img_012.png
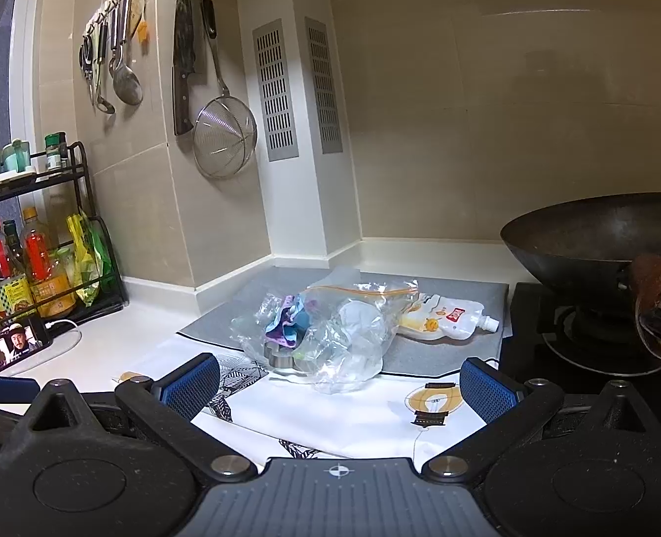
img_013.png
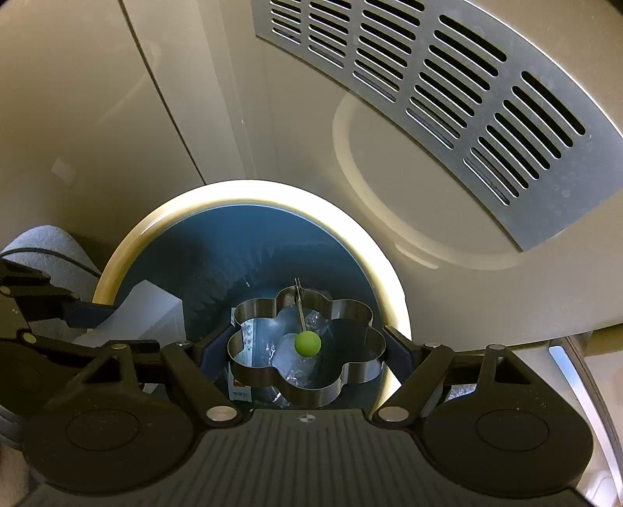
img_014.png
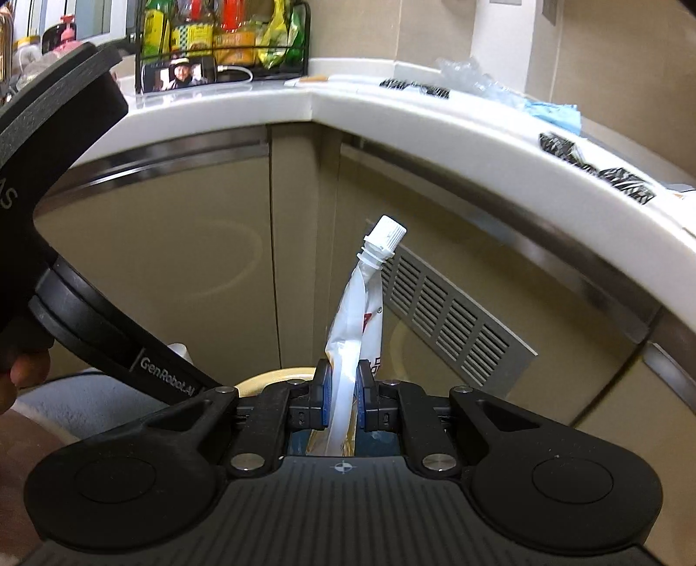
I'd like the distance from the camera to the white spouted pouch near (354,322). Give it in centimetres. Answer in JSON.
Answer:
{"answer_cm": 14.4}
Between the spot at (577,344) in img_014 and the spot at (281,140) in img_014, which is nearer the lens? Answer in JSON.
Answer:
{"answer": "spot at (577,344) in img_014"}
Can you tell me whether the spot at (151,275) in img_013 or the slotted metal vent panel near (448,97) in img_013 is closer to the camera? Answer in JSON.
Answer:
{"answer": "slotted metal vent panel near (448,97) in img_013"}
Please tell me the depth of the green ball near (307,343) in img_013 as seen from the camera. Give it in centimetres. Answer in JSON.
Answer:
{"answer_cm": 13.6}
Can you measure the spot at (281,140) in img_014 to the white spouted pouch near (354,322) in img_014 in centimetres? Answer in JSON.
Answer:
{"answer_cm": 32.2}
